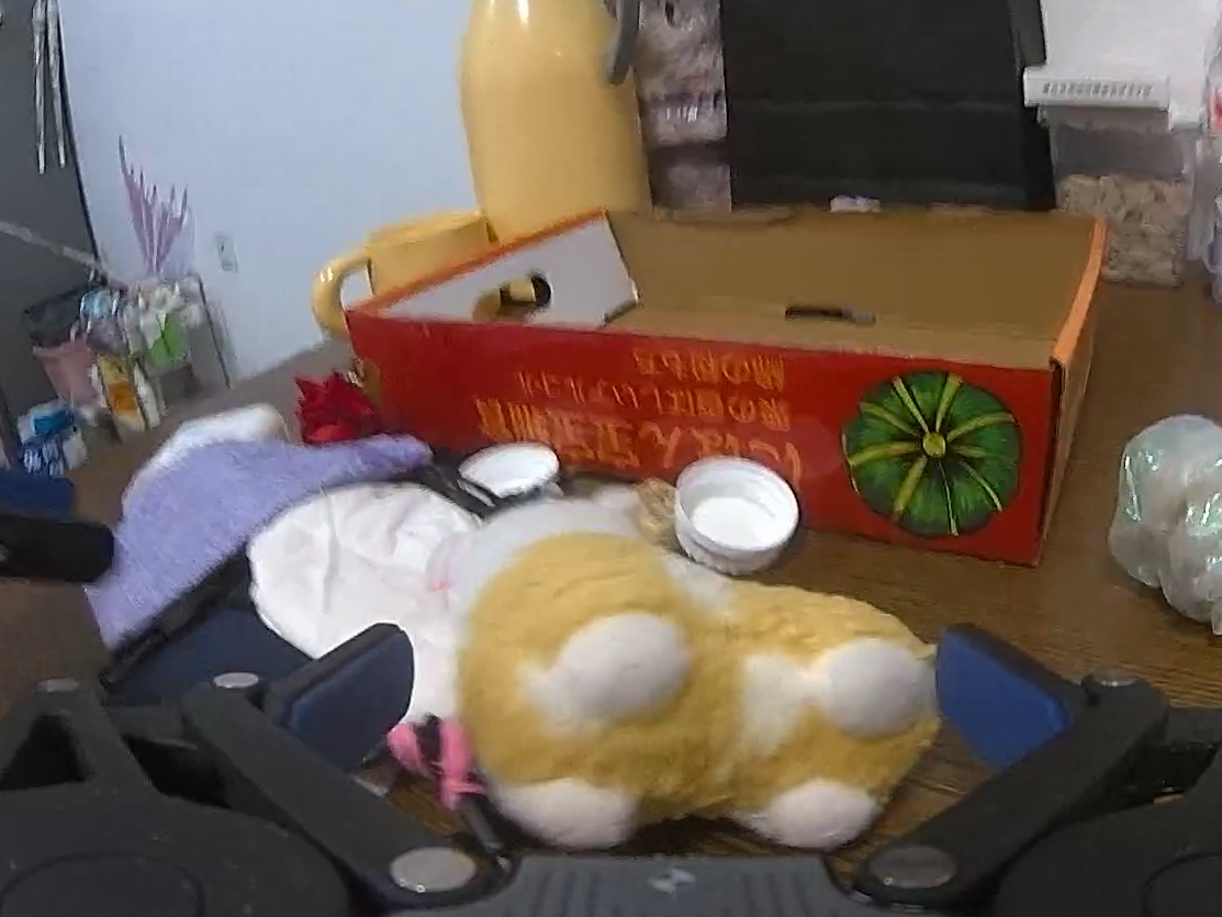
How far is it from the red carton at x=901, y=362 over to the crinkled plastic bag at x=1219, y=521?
0.106 m
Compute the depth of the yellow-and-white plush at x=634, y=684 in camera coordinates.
0.140 m
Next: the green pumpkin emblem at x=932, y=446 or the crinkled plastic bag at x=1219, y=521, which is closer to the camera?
the crinkled plastic bag
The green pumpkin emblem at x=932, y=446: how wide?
0.057 m
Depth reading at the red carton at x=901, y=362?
0.240 m
